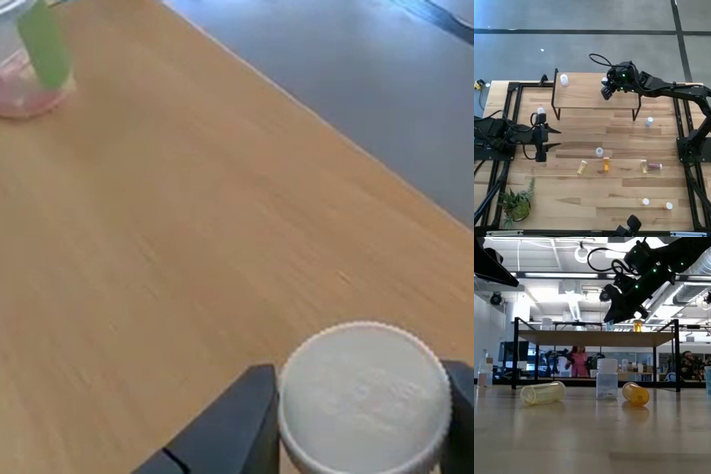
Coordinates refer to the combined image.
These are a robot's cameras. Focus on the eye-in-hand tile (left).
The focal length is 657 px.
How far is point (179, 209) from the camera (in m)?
0.20
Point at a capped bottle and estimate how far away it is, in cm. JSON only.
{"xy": [365, 430], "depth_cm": 8.9}
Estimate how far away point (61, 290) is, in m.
0.19
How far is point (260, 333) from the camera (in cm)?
17.4
